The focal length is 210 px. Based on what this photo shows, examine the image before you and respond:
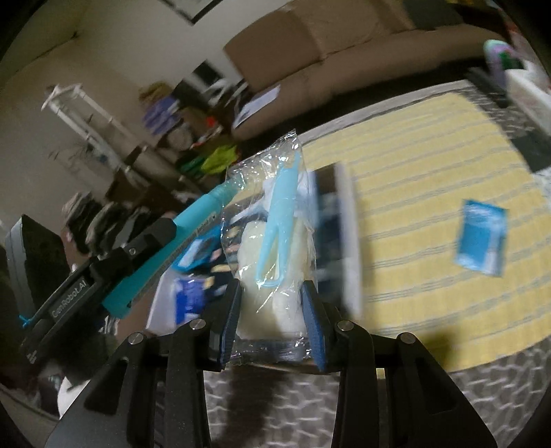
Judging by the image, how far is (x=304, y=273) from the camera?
0.128 metres

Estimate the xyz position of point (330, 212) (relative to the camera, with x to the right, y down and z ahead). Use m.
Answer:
(0.066, -0.018, 0.229)

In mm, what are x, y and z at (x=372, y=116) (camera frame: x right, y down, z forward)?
(262, -286, 443)

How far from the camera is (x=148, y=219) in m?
0.972

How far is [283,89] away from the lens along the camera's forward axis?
998mm

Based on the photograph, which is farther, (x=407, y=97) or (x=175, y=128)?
(x=175, y=128)

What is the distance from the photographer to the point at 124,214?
3.041 ft

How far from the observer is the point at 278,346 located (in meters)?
0.114

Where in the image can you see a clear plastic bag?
(271,248)

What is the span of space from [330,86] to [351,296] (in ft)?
3.281

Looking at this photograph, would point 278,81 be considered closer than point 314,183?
No

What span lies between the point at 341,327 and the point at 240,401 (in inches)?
12.87

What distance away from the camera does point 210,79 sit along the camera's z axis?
1.423m

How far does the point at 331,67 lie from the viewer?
2.785 ft

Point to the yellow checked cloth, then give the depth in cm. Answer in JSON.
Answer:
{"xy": [430, 179], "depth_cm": 27.2}

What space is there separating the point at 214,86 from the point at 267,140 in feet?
1.770

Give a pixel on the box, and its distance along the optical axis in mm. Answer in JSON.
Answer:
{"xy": [348, 237], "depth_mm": 200}

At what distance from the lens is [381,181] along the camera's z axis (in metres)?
0.338

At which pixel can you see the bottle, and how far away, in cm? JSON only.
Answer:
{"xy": [165, 255], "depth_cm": 15.9}

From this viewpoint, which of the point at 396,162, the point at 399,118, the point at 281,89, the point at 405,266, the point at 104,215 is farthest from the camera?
the point at 281,89

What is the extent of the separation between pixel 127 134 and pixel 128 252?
1.360 metres

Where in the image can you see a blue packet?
[480,237]
